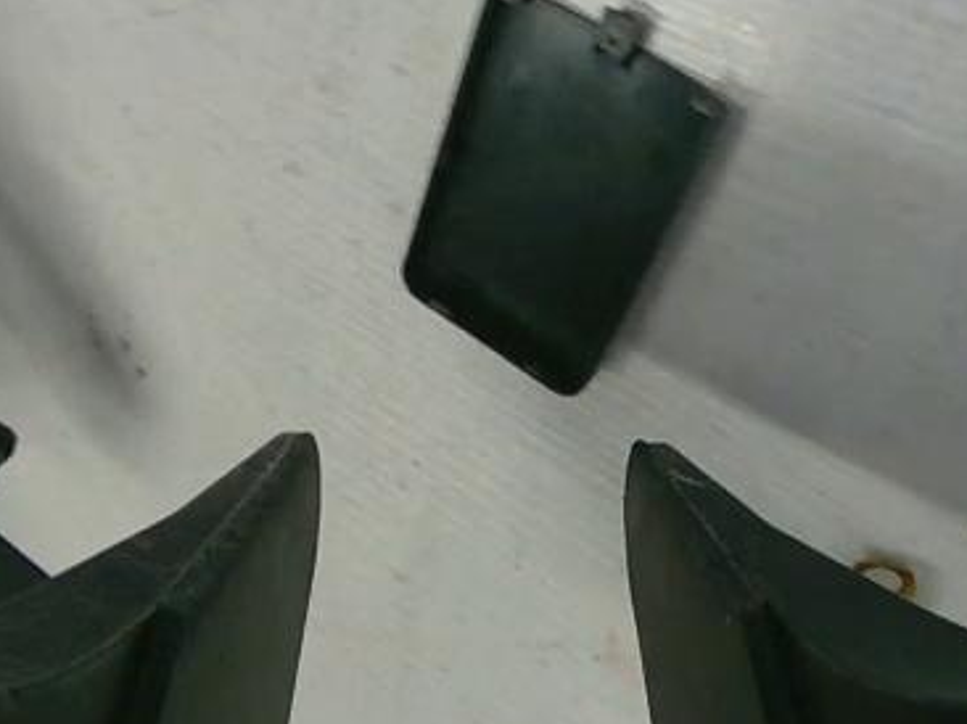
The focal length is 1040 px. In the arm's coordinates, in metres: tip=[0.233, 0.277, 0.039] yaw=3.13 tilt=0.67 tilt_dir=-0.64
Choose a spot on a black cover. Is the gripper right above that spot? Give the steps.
Black cover: pixel (566, 183)
Where the gripper would land: (573, 365)
Offset right in the image ≈ -0.002 m
Offset up in the image ≈ 0.031 m
Image right, in the arm's axes = (cos(yaw), sin(yaw)) = (cos(3.13), sin(3.13)) = (-1.000, 0.012)
Image up, in the arm's axes = (-sin(yaw), cos(yaw)) = (-0.012, -1.000)
Move = offset right * image right + offset up * image up = -0.002 * (-1.000, 0.012) + 0.031 * (-0.012, -1.000) = (0.002, -0.031) m
New position = tip + move = (0.233, 0.277) + (0.002, -0.031) = (0.235, 0.246) m
Distance to move = sqrt(0.002^2 + (-0.031)^2) = 0.031 m
Lined up (within 0.02 m)? 0.031 >= 0.02, so no
